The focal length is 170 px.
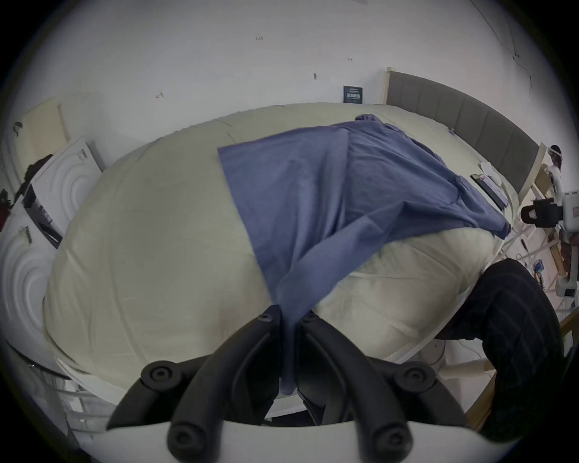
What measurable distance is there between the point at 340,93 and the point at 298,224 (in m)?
1.254

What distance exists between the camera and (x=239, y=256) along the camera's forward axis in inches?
8.03

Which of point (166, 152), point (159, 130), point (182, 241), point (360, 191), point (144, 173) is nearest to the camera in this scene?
point (182, 241)

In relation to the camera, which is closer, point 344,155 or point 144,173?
point 344,155

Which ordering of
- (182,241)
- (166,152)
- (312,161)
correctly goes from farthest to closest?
(166,152)
(312,161)
(182,241)

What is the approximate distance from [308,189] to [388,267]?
16.1 centimetres

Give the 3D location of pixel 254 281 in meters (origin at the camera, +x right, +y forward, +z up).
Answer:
(-0.039, 0.183, -0.055)

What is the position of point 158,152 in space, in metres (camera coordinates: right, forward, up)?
(-0.533, 0.515, 0.327)

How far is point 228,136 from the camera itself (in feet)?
1.581

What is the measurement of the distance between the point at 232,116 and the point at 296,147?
0.627 meters

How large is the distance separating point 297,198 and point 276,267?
0.111m

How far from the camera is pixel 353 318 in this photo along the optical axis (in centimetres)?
15.2

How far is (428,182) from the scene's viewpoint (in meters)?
0.280

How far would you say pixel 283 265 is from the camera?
19.1 cm

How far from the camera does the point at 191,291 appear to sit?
0.176 meters

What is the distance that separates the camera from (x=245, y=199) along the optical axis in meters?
0.267

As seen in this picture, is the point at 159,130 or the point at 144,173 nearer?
the point at 144,173

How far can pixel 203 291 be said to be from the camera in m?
0.176

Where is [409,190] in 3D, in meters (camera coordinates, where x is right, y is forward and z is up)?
(0.217, 0.255, 0.075)

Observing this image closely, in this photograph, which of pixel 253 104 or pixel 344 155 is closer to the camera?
pixel 344 155

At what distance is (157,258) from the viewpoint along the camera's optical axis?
8.05 inches

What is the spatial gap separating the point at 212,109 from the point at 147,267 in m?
1.019

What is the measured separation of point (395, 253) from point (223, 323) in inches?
8.67
